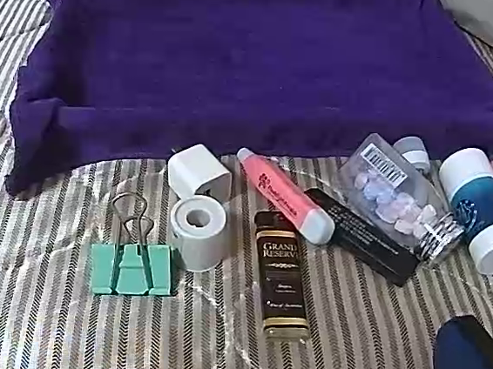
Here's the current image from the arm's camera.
Query: If you cut the picture in two and binned the half without the green binder clip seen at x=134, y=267, which half, right or left, did you bin?
Result: right
Query: The green binder clip never gets reached by a sideways scan starting at the image centre if the scan goes which way, right or left?
Result: right
